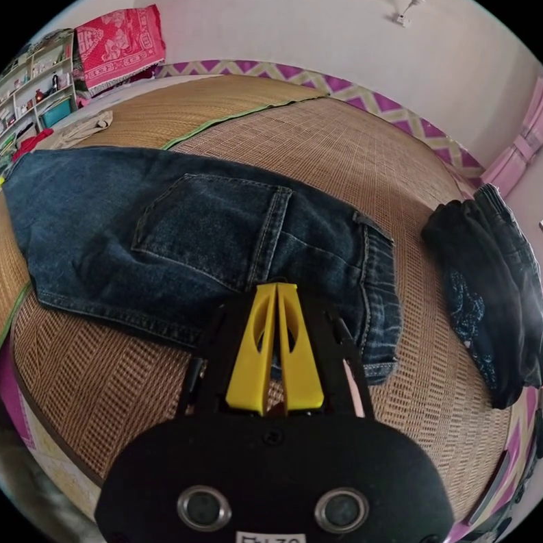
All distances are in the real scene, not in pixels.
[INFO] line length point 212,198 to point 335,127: 30.5 inches
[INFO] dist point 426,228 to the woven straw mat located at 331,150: 13.6 inches
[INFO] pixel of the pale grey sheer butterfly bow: no pale grey sheer butterfly bow in this image
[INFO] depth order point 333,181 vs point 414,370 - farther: point 333,181
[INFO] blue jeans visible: yes
